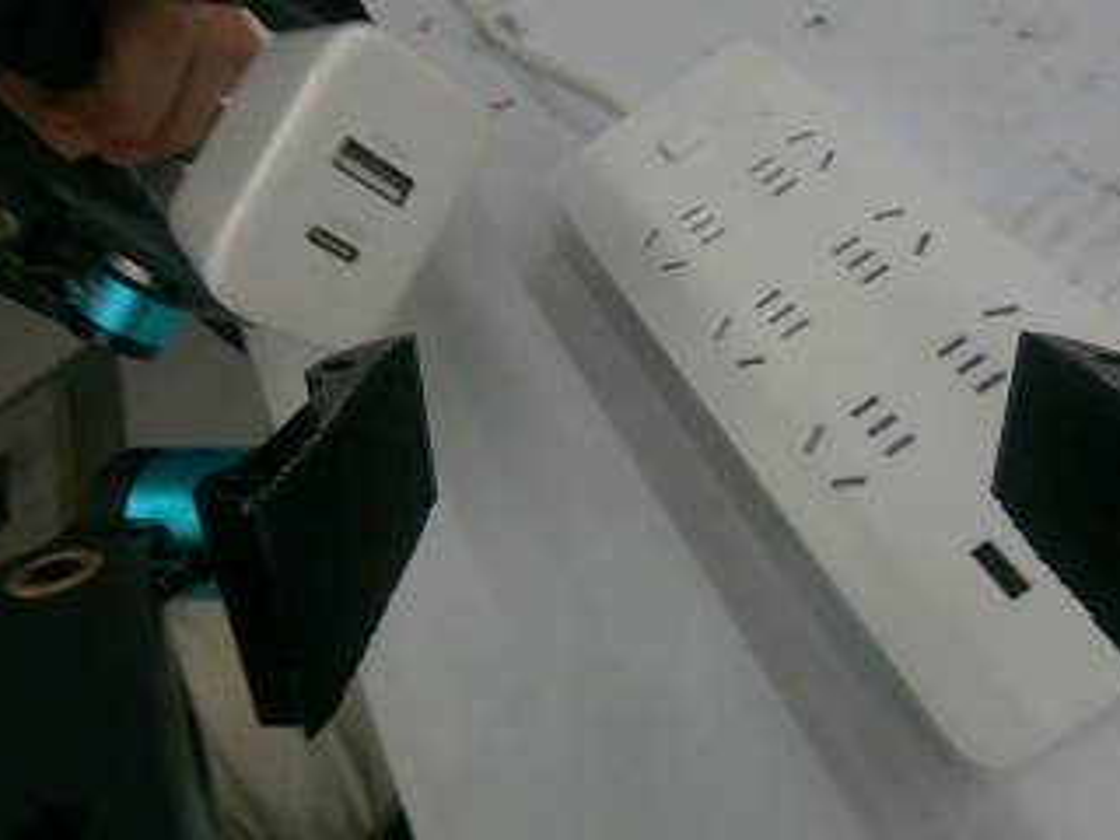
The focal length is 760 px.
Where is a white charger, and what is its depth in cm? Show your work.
Pixel: (327, 176)
Edges: (248, 321), (399, 44)
Size in pixels = √((399 - 248)² + (321 - 44)²) = 315 px
Physical size ≈ 5.9 cm
Distance = focal length × physical size / size in pixels = 760 × 5.9 / 315 = 14.2 cm
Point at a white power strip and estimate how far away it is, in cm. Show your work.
Pixel: (831, 295)
Edges: (763, 489), (1045, 270)
Size in pixels = √((1045 - 763)² + (489 - 270)²) = 357 px
Physical size ≈ 8.5 cm
Distance = focal length × physical size / size in pixels = 760 × 8.5 / 357 = 18.1 cm
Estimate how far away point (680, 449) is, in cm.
22.5
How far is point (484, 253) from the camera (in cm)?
29.4
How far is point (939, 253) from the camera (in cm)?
19.2
